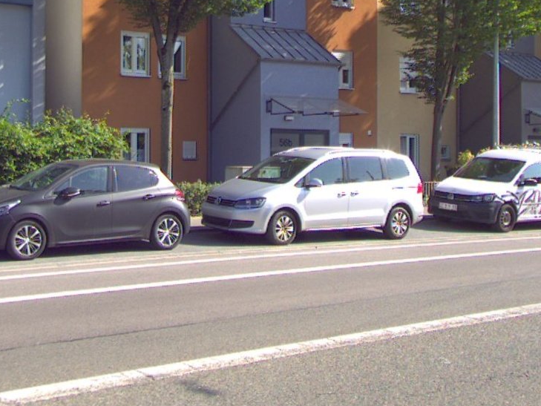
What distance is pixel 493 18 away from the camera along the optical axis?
22.8 metres

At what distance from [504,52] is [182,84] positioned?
1330cm

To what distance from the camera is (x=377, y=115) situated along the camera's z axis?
2698 cm

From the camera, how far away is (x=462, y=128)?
2922 centimetres

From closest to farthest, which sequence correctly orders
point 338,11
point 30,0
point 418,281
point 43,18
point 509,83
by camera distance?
1. point 418,281
2. point 30,0
3. point 43,18
4. point 338,11
5. point 509,83

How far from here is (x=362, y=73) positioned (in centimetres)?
2643

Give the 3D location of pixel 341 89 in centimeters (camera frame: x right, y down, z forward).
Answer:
(234, -375, 2592)

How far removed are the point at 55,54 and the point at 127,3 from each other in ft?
16.2

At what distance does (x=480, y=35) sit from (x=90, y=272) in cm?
1910

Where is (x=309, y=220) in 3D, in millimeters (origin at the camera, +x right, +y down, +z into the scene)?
(654, 308, 14201)

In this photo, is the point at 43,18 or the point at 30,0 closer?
the point at 30,0

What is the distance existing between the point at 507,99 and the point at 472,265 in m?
18.7

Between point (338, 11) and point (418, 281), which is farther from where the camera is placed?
point (338, 11)

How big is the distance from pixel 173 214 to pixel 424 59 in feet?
47.4

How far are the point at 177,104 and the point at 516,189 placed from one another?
9.31 metres

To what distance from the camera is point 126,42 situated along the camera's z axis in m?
24.5

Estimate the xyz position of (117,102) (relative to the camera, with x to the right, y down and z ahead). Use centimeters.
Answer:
(-437, -277, 2049)

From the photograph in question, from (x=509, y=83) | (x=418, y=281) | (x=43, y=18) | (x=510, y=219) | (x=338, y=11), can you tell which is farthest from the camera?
(x=509, y=83)

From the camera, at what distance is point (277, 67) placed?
20.9 metres

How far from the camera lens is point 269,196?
533 inches

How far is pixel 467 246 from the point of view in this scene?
42.6 feet

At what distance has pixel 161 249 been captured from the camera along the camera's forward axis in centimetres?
1192

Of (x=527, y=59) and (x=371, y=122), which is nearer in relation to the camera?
(x=371, y=122)
